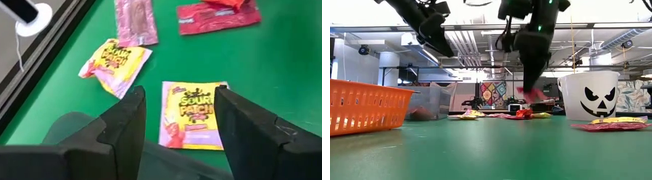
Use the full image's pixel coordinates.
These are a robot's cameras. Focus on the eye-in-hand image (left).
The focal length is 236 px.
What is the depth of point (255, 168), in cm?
7.0
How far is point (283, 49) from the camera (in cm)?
29.3
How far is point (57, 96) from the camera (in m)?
0.342
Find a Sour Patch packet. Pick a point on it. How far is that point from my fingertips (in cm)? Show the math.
Where the fingertips would meet: pixel (181, 96), depth ≈ 11.0 cm
Sour Patch packet: pixel (190, 113), depth ≈ 27.5 cm
Ahead = object depth - fingertip depth = 27.5 - 11.0 = 16.5 cm
Right of the fingertips ≈ 2.6 cm
Down from the fingertips ≈ 4.8 cm
Total distance = sqrt(ahead^2 + right^2 + down^2) = sqrt(16.5^2 + 2.6^2 + 4.8^2) = 17.4 cm
